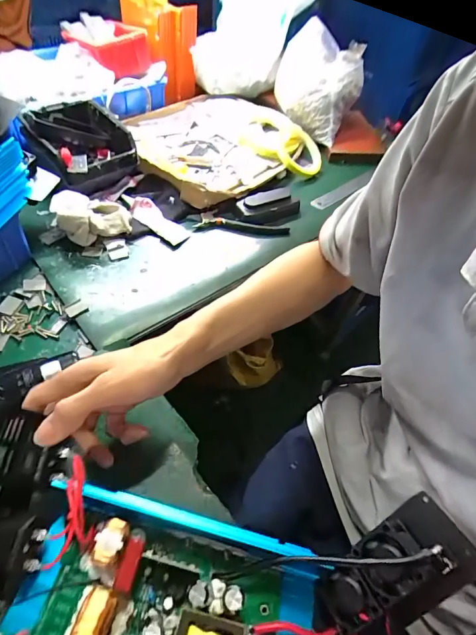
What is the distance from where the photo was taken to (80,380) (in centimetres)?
30.3

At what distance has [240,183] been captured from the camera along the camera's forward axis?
0.59 meters

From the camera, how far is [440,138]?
0.836 ft

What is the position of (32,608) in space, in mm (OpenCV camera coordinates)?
(-146, 208, 267)

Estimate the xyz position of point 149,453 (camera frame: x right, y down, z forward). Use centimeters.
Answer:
(-8.3, 12.8, 35.1)

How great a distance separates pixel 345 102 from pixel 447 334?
0.54 m

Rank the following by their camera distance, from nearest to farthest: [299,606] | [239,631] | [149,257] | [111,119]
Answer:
[239,631] < [299,606] < [149,257] < [111,119]

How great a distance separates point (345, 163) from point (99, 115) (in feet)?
1.39

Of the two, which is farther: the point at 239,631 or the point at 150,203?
the point at 150,203

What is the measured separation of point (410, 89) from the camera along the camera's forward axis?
68.5 cm

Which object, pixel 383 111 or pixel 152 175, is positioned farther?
pixel 383 111

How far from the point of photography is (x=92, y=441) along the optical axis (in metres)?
0.33

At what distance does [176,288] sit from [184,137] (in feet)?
1.06

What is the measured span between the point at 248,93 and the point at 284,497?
715 mm

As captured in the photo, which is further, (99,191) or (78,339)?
(99,191)

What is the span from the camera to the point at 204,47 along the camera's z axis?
665 mm

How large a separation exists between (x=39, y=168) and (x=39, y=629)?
46.9 centimetres

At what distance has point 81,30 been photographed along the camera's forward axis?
0.60m

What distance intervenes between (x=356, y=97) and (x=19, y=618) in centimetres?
81.5

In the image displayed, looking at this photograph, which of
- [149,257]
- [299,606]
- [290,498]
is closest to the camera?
[299,606]

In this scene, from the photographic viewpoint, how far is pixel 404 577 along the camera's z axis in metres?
0.25

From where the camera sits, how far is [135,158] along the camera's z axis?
554 millimetres

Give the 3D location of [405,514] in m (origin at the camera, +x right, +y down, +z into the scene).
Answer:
(0.122, 0.144, 0.272)
